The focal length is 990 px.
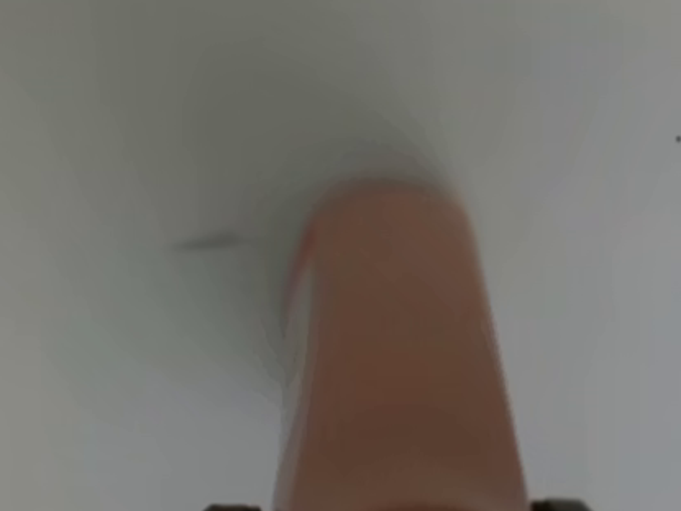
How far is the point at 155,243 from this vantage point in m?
0.18

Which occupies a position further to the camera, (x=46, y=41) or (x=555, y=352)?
(x=555, y=352)

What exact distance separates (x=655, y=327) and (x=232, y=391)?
0.08m

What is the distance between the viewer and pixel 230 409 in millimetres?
193

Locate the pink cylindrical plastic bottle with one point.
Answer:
[397, 442]

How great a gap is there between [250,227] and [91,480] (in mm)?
67

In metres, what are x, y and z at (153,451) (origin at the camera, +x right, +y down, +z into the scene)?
(-0.037, 0.039, 0.198)

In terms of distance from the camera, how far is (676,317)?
180mm

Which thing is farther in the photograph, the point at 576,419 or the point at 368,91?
the point at 576,419

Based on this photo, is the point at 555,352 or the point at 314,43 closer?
the point at 314,43

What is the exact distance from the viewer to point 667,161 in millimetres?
167

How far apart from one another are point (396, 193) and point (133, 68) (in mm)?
47

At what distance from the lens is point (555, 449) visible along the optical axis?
7.63 inches

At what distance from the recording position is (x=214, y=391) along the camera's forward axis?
191 millimetres

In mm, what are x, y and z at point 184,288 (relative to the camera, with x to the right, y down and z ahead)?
(-28, 6, 182)

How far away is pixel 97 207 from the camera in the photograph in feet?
0.57

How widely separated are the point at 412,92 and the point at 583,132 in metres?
0.03

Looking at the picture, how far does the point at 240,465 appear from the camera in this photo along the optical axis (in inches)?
7.84
